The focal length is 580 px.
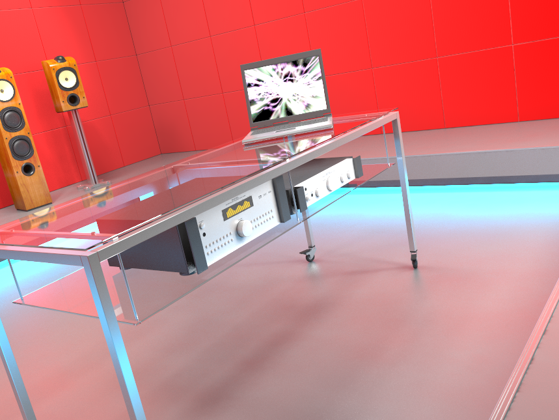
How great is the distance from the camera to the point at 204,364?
2.03 metres

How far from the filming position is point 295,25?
4.60m

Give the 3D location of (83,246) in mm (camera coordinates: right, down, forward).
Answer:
(-404, 75, 1184)

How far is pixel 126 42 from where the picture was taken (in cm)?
561

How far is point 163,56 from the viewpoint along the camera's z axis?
18.1 feet

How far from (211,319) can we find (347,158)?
0.87 metres

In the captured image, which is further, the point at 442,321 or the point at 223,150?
the point at 223,150

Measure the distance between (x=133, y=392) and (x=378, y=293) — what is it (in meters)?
1.29

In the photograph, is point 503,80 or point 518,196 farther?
point 503,80

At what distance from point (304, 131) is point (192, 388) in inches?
38.5

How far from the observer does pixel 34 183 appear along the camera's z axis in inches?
168

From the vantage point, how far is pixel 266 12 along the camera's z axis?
4710 mm

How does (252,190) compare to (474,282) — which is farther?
(474,282)

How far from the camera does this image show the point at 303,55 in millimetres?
2357

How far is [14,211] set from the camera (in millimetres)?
4361

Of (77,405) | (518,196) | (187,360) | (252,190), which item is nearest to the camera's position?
(252,190)

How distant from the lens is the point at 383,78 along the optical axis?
170 inches

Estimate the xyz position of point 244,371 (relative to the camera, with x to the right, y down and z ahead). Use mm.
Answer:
(-119, 544, 1935)

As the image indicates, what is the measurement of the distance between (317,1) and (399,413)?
357 centimetres

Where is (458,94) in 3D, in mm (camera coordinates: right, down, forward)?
(1243, -800, 4047)

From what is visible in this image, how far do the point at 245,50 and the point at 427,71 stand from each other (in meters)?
1.62

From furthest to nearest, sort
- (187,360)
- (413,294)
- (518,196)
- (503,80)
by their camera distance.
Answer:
(503,80) → (518,196) → (413,294) → (187,360)

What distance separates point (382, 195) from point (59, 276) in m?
2.06
